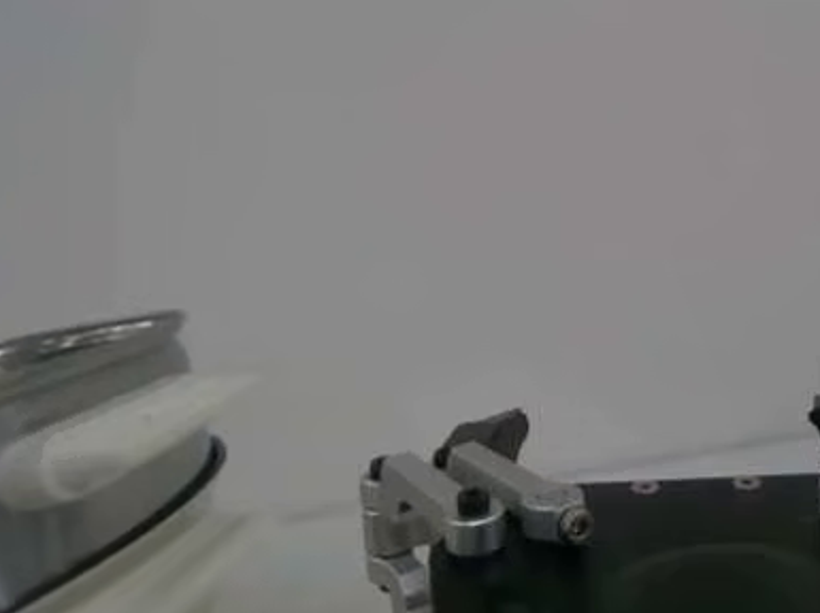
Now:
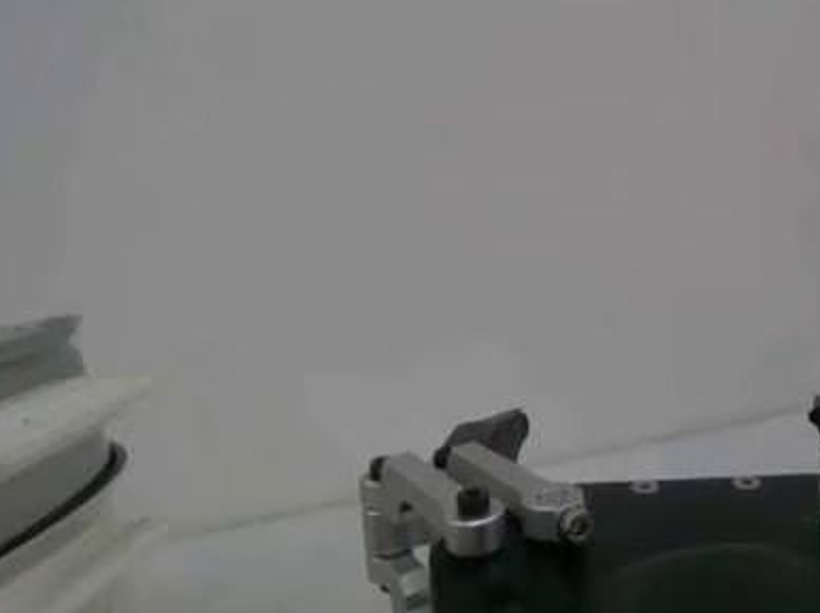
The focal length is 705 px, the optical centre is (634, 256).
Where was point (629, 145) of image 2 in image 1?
[709, 149]
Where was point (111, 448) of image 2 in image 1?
[212, 441]
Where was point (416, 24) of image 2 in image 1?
[499, 27]
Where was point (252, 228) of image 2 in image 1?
[336, 228]
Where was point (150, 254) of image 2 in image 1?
[240, 251]
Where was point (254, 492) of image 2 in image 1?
[332, 486]
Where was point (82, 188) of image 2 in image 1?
[179, 187]
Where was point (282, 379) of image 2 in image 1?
[361, 377]
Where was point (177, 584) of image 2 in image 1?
[262, 573]
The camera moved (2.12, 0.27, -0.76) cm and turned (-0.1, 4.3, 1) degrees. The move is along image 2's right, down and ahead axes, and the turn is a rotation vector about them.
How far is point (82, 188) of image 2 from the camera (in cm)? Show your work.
In image 1: (179, 187)
Lens distortion: too large to triangulate
Depth by eye ~ 56.1 cm
